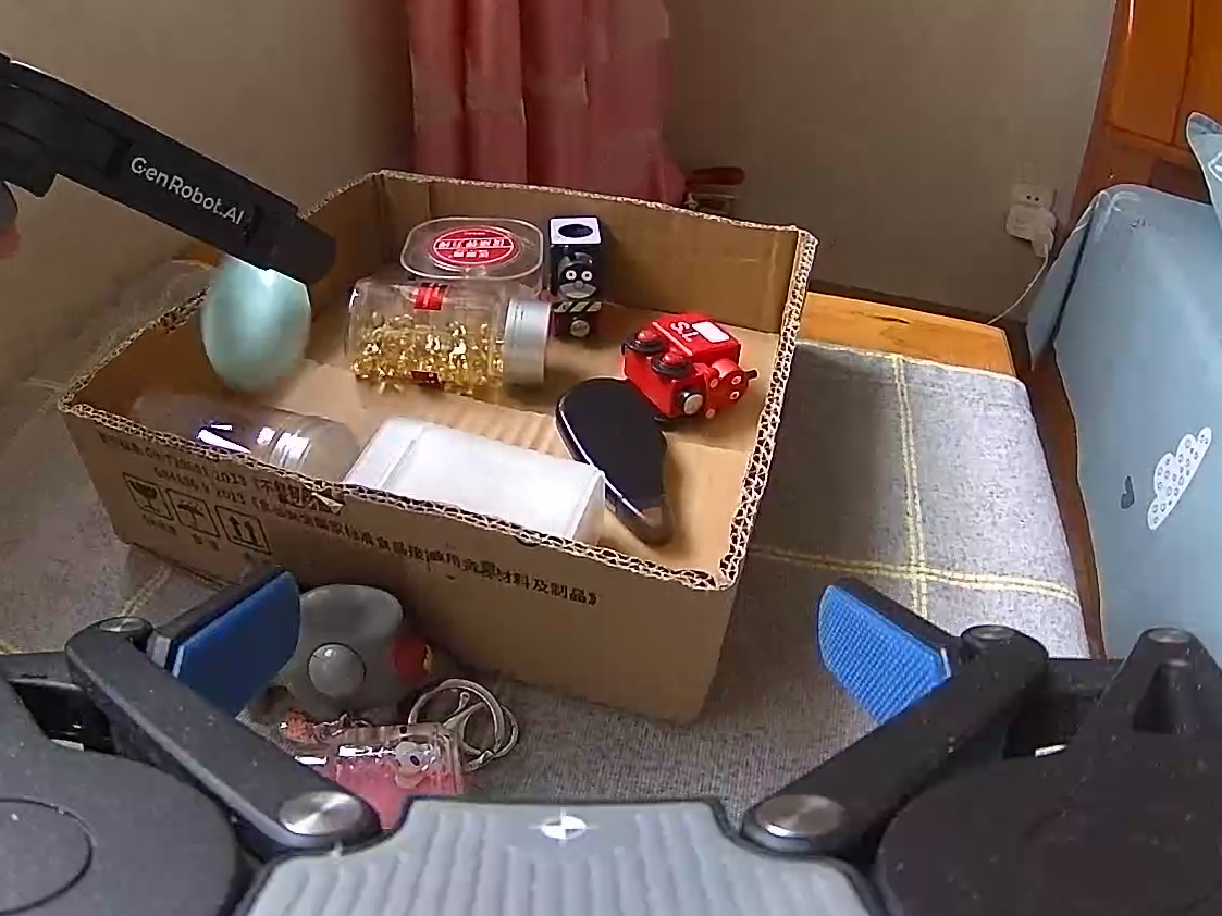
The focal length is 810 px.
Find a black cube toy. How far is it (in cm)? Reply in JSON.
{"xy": [575, 242], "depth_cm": 39.8}
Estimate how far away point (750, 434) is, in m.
0.352
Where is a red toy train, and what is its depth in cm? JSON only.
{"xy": [683, 359], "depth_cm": 34.6}
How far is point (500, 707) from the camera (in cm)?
25.3
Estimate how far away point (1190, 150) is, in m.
0.915
